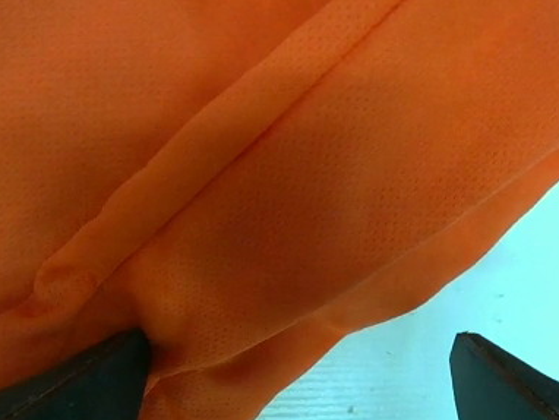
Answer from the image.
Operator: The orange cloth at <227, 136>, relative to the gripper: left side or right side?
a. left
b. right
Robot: a. left
